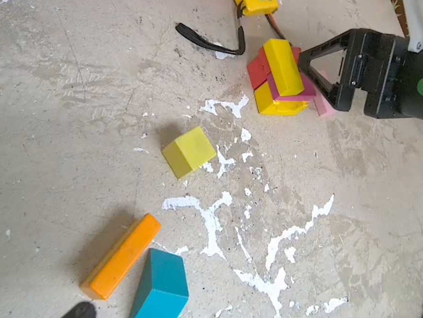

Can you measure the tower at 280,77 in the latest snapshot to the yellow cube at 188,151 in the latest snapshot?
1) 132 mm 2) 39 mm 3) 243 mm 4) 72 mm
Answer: 1) 132 mm
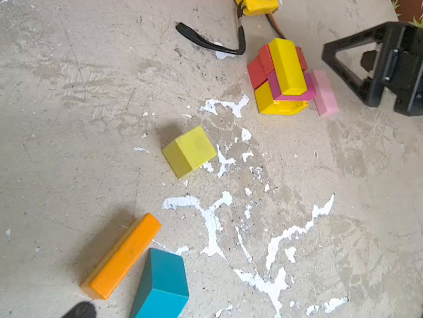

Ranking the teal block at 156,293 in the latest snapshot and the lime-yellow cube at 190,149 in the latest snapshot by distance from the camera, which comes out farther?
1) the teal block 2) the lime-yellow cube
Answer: 2) the lime-yellow cube
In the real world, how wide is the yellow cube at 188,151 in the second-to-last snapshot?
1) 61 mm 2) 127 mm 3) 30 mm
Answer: 3) 30 mm
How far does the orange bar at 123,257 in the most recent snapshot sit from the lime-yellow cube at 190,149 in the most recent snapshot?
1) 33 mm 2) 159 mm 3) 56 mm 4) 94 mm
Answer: 4) 94 mm
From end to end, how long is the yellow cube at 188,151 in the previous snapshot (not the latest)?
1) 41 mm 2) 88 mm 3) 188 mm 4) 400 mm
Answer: 1) 41 mm
